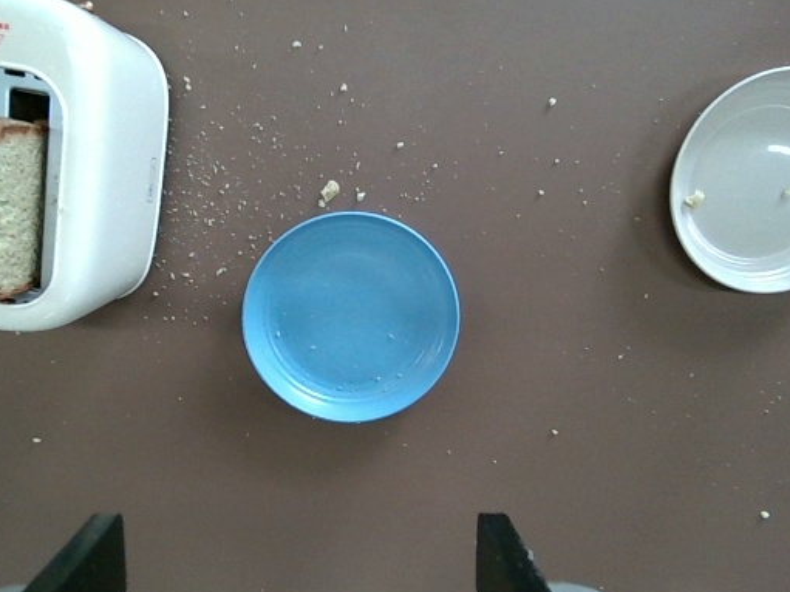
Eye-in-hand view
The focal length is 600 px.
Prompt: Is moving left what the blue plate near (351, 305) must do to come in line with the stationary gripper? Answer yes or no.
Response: yes

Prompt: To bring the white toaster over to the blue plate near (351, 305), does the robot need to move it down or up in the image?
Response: down

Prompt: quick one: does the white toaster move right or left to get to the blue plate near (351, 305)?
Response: right

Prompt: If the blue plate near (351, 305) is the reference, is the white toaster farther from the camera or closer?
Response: closer

